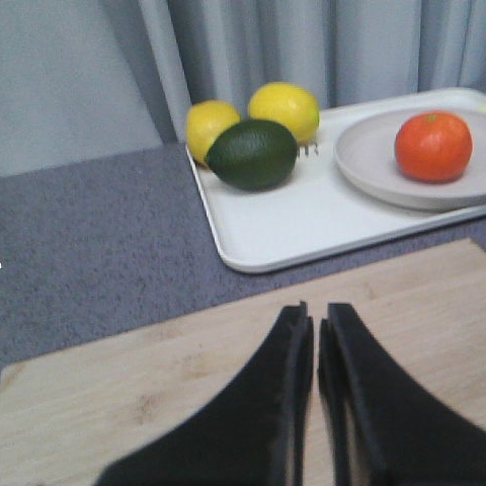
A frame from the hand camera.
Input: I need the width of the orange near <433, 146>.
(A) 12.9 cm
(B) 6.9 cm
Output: (B)
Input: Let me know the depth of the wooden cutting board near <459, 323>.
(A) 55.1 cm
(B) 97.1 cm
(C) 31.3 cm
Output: (C)
